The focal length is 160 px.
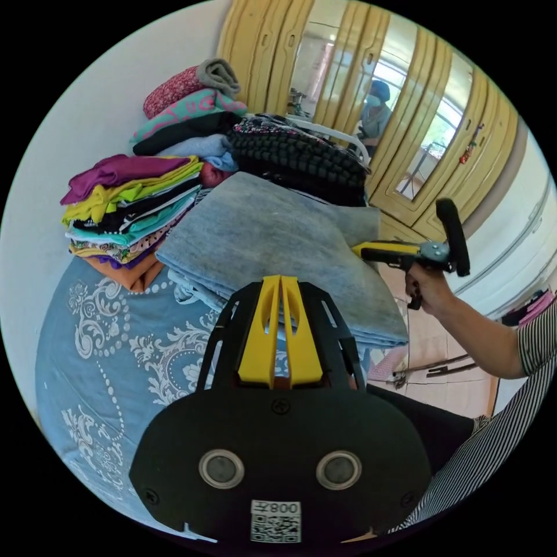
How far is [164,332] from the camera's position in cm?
34.2

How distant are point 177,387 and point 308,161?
0.724 metres

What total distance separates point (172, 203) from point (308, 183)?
453 mm

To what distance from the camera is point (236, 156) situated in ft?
1.679

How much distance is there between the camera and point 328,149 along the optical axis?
0.388 m

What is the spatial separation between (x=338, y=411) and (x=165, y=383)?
427mm

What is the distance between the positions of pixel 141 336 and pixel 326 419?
48.6 cm

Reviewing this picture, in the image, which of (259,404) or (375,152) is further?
(375,152)

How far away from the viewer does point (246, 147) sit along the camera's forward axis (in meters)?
0.457

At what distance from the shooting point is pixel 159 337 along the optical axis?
334mm

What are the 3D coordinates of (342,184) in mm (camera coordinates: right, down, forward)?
(200, -324, 450)

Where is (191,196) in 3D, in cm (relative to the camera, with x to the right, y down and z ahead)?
(-32.8, -32.0, 48.9)

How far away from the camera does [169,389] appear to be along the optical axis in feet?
0.920

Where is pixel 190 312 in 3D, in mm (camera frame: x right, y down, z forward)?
(-236, 72, 378)

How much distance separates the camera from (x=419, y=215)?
105.6cm

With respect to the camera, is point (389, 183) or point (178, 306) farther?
point (389, 183)

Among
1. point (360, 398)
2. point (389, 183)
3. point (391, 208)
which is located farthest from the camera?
point (391, 208)

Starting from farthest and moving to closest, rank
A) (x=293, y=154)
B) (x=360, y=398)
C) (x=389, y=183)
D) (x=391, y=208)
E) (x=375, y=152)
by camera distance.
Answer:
1. (x=391, y=208)
2. (x=389, y=183)
3. (x=375, y=152)
4. (x=293, y=154)
5. (x=360, y=398)

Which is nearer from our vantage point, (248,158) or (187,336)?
(187,336)

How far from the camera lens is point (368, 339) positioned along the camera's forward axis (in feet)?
0.900

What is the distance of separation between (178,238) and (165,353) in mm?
281

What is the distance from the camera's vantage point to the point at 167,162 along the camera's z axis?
1.183 feet

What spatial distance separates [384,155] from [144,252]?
144.6 centimetres
